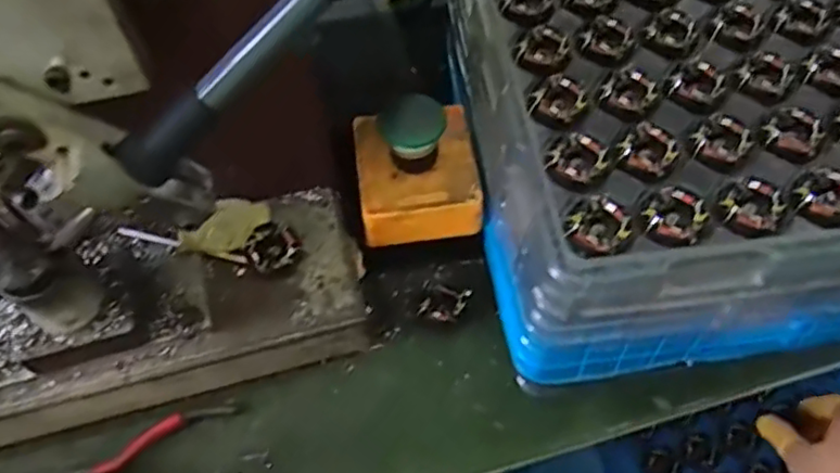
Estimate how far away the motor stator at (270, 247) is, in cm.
38.3
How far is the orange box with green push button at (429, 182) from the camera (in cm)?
40.1
